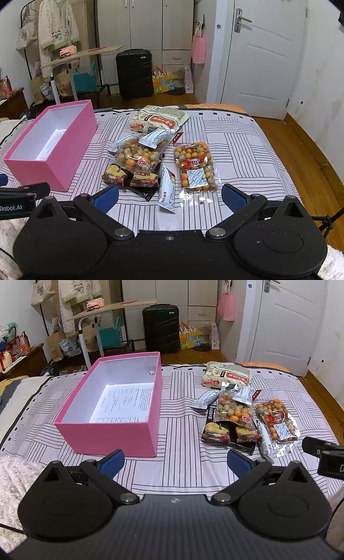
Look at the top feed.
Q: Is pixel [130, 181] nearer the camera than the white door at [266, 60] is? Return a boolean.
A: true
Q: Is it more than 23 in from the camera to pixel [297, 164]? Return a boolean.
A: true
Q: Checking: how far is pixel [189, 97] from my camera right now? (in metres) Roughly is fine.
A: 1.64 m
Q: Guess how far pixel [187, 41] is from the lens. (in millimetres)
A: 1441 mm
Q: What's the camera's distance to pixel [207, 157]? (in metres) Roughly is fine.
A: 0.35 m
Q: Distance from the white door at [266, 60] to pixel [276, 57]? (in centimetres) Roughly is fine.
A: 12 cm
